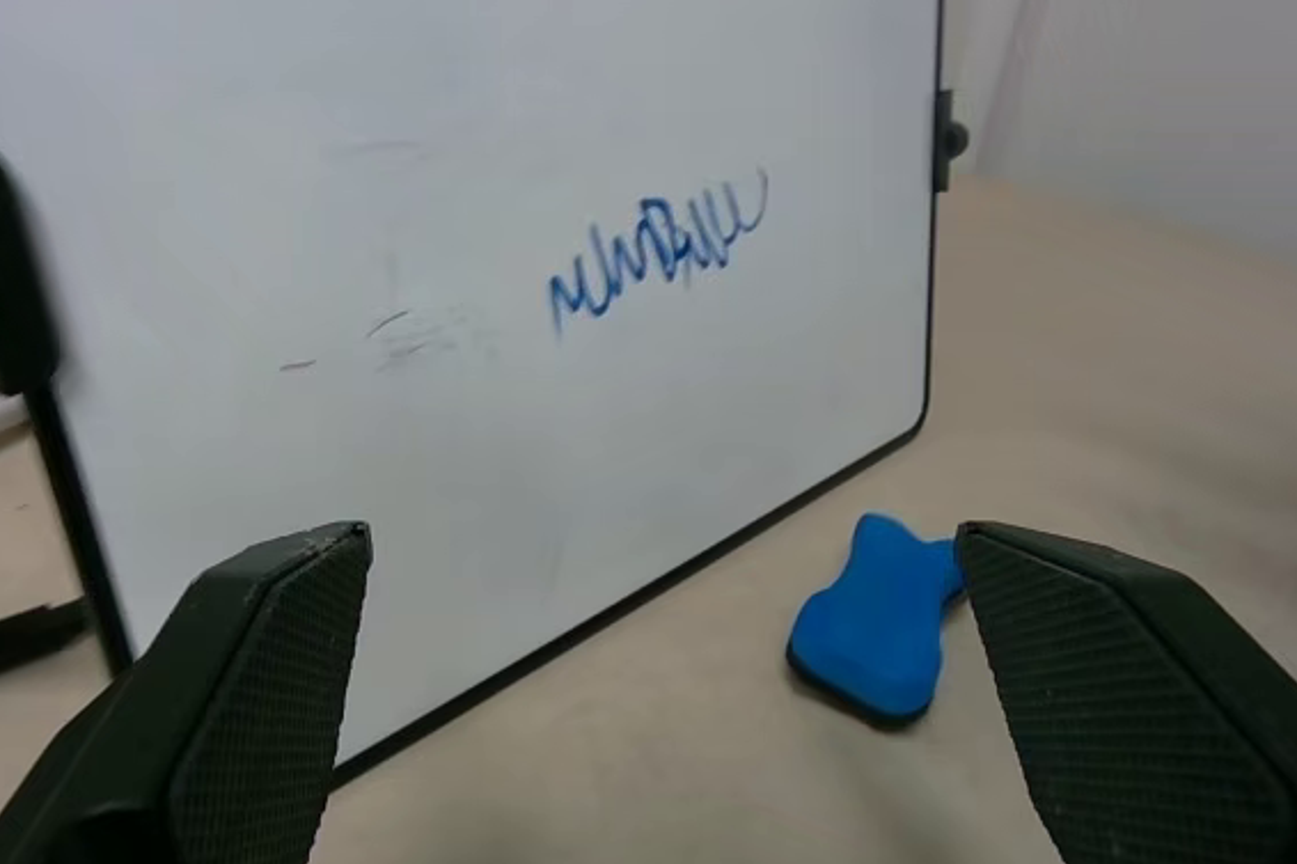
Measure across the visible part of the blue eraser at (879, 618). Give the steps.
Real span ≈ 2.9 cm
Edges: (814, 595), (937, 638)
Span in the image = √((937 - 814)² + (638 - 595)²) = 130 px
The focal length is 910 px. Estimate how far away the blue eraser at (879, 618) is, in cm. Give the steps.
Distance = focal length × real span / span in the image = 910 × 2.9 / 130 = 20.3 cm
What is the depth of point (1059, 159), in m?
0.82
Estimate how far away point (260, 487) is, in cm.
15.0
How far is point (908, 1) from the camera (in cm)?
25.6
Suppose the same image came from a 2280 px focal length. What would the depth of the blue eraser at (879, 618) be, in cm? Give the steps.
Distance = focal length × real span / span in the image = 2280 × 2.9 / 130 = 50.9 cm
